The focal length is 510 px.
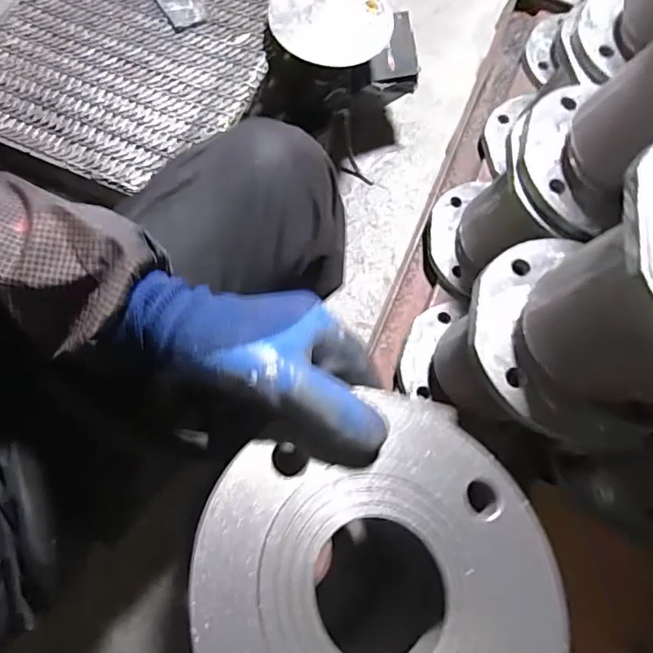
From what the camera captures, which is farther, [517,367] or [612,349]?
[517,367]

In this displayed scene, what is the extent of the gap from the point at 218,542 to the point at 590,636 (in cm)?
58.7

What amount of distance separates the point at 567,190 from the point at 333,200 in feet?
0.870

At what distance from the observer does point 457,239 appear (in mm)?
730

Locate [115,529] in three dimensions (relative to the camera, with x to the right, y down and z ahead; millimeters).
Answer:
(-289, 271, 667)

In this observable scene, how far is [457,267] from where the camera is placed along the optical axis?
28.50 inches

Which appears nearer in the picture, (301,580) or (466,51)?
(301,580)

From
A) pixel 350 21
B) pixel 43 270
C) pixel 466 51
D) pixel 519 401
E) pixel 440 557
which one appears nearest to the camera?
pixel 43 270

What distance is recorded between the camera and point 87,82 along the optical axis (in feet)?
2.003

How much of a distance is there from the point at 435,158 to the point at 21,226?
815 millimetres

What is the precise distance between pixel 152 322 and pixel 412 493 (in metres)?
0.160

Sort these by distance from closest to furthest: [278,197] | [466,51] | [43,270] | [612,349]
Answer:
[43,270] → [278,197] → [612,349] → [466,51]

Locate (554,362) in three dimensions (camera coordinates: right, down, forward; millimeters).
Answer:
(169, 24, 449)

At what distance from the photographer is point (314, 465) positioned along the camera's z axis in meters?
0.271

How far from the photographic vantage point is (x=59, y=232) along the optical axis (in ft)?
0.821

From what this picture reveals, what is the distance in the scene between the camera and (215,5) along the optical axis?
2.271 feet

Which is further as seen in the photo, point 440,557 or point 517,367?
point 517,367

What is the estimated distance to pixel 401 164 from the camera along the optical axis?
0.909m

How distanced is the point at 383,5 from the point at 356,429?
0.649 meters

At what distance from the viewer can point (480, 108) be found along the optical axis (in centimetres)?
82.4

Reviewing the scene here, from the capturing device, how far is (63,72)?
0.610 m

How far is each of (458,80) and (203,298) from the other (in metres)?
0.902

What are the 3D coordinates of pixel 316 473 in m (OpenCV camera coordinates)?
(-0.009, 0.073, 0.271)
